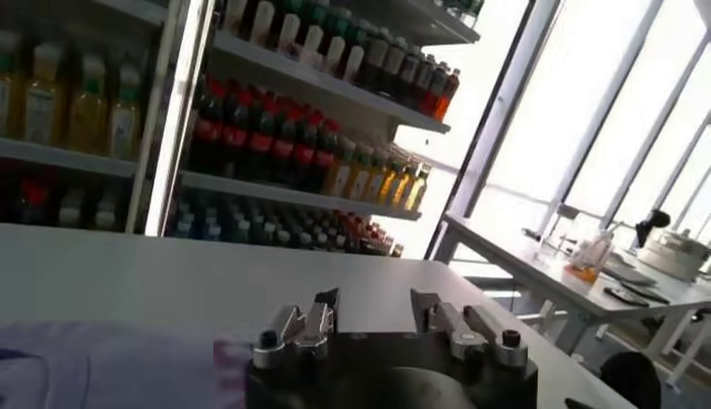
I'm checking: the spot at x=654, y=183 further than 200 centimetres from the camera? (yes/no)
Yes
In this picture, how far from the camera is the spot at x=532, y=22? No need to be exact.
~221 centimetres
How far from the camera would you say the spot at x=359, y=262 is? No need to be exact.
~62 centimetres
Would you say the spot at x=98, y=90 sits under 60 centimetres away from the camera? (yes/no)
No
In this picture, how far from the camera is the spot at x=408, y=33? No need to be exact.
~153 centimetres
